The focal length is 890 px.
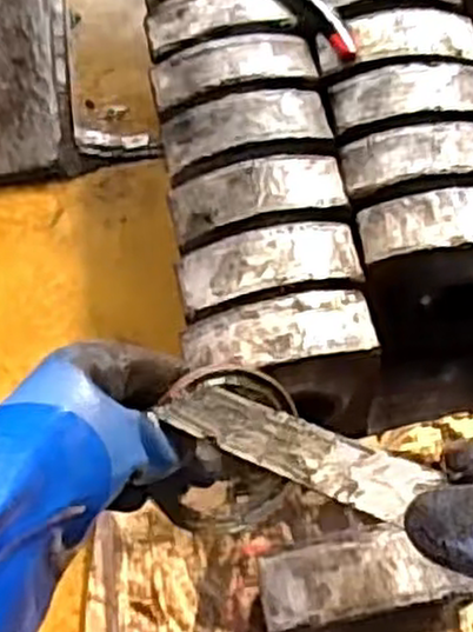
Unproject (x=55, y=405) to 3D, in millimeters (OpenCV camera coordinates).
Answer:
(-75, 37, 370)

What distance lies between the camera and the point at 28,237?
0.947m

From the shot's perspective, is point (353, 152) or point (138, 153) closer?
point (353, 152)

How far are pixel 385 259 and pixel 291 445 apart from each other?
378mm

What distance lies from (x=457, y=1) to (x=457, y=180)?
8.51 inches

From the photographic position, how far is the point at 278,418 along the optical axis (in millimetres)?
406

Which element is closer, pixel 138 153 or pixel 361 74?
pixel 361 74

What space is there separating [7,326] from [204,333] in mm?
285

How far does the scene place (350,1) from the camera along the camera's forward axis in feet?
2.755

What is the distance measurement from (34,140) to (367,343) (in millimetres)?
466

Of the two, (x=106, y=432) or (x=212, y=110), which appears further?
(x=212, y=110)

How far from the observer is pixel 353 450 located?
37.5cm

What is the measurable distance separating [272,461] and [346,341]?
1.089ft

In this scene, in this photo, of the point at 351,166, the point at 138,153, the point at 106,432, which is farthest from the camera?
the point at 138,153

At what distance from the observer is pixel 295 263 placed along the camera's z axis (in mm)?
727

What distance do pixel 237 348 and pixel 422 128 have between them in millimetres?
263

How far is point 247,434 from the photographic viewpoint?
1.306ft

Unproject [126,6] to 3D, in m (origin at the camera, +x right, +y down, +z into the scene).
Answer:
(-0.132, -0.371, 1.078)

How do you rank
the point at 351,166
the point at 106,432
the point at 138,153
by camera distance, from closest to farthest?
the point at 106,432
the point at 351,166
the point at 138,153

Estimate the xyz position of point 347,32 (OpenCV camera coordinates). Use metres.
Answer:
(0.104, -0.263, 0.829)

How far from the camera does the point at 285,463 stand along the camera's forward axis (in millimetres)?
375

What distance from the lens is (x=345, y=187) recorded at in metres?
0.772

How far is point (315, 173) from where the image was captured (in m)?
0.774
